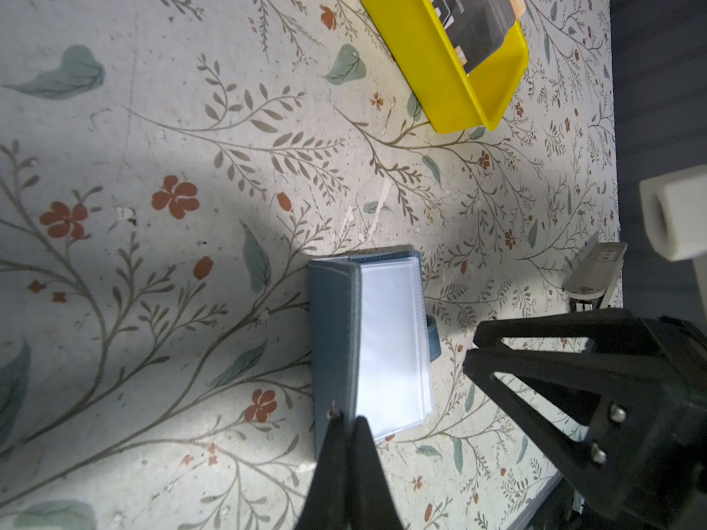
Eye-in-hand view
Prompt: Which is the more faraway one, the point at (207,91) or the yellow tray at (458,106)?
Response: The yellow tray at (458,106)

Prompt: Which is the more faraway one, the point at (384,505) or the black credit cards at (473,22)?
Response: The black credit cards at (473,22)

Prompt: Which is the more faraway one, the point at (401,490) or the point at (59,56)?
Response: The point at (401,490)

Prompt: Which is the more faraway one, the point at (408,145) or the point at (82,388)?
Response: The point at (408,145)

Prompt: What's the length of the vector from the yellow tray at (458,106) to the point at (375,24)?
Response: ~2.8 inches

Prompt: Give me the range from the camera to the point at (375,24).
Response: ~7.3 inches

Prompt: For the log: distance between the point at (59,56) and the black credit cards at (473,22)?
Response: ~7.9 inches

